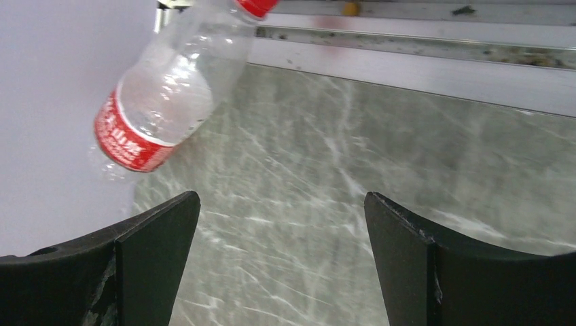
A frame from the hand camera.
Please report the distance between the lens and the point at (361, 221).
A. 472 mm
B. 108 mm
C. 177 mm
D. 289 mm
C
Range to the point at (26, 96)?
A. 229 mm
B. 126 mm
A
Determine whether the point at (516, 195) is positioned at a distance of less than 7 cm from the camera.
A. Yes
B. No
B
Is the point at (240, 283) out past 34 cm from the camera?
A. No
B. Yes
A
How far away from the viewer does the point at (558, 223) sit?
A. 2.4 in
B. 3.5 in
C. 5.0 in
C
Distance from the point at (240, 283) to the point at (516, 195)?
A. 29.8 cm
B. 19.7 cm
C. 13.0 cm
B
